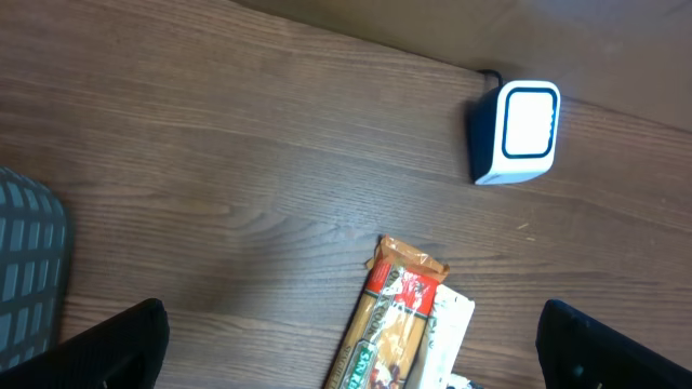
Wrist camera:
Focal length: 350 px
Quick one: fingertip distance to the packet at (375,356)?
341 mm.
